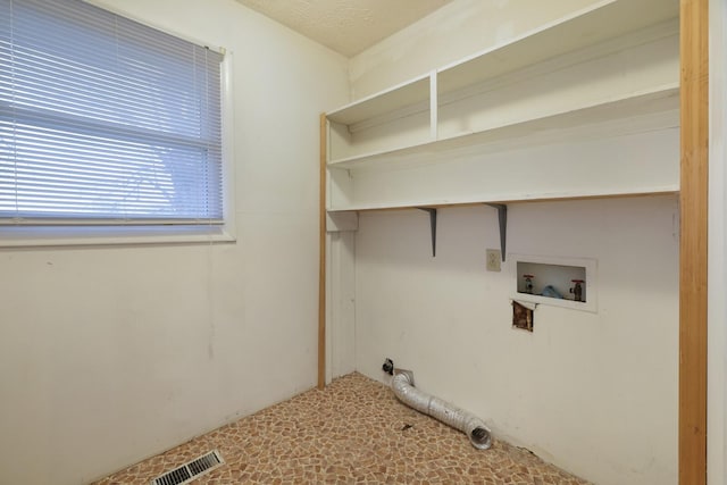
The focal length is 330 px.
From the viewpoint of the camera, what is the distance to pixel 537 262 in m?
1.69

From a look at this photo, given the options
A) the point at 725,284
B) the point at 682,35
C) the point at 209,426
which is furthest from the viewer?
the point at 209,426

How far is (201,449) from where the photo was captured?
177 cm

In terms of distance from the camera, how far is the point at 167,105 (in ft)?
5.59

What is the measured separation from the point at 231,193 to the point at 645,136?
2.03 meters

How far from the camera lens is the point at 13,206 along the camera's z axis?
4.39ft

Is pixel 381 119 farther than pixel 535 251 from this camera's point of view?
Yes

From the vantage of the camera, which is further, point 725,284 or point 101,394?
point 101,394

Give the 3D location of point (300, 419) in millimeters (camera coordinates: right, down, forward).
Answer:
(-388, 1092, 2027)

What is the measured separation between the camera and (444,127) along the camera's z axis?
2.00 metres

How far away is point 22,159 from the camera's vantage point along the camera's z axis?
1.36 meters

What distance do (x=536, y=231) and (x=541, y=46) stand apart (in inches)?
33.5

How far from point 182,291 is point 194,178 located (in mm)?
622

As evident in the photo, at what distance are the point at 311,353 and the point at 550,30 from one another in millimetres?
2278

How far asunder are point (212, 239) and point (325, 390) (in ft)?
4.37

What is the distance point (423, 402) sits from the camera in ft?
6.74

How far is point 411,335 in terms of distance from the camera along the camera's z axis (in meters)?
2.27

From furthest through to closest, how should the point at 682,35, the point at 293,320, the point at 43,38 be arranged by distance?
the point at 293,320, the point at 43,38, the point at 682,35

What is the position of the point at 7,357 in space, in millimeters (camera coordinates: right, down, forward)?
(-1456, 469, 1346)

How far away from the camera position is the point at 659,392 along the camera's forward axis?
136 centimetres

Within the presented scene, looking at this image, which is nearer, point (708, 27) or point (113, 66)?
point (708, 27)

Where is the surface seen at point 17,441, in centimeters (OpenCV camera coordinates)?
(-144, 83, 137)

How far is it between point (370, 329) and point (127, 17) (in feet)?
7.62
